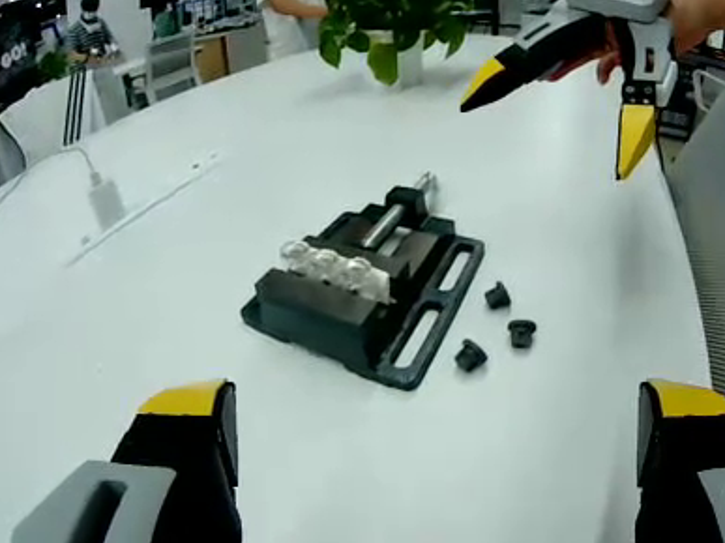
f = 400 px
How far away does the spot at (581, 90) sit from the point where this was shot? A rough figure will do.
74 centimeters
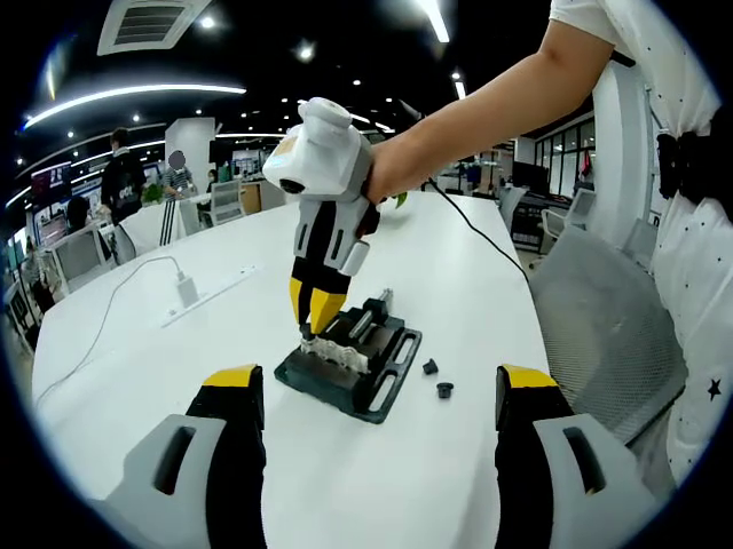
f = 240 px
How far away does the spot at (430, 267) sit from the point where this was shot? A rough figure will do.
54 centimeters
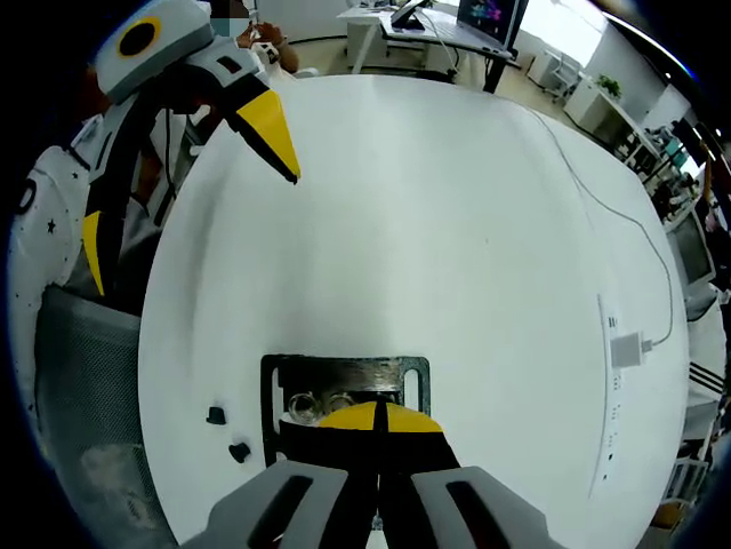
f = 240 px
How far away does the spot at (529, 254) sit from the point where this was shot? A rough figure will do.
23 centimeters
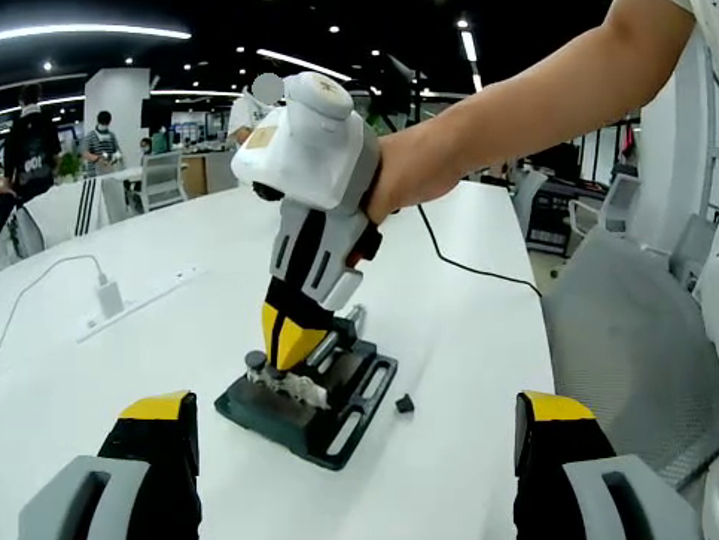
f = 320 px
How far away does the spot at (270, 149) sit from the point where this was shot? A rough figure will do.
16 centimeters
